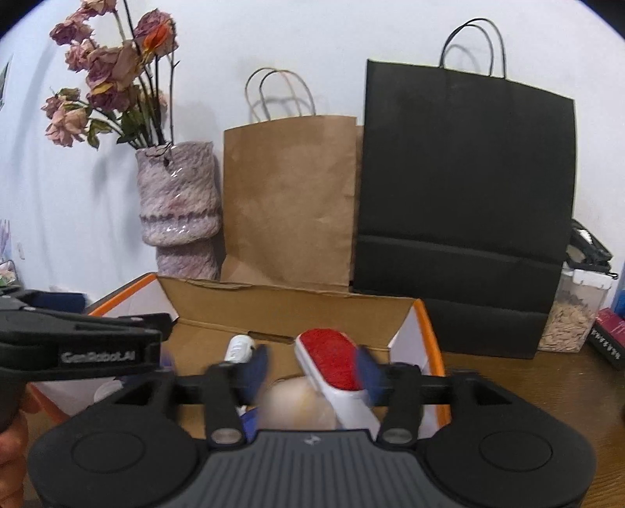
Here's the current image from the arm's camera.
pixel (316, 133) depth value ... 32.8 cm
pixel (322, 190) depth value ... 34.5 cm
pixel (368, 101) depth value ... 25.8 cm
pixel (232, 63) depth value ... 36.3 cm
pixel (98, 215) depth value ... 58.0 cm
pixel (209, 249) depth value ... 43.9 cm
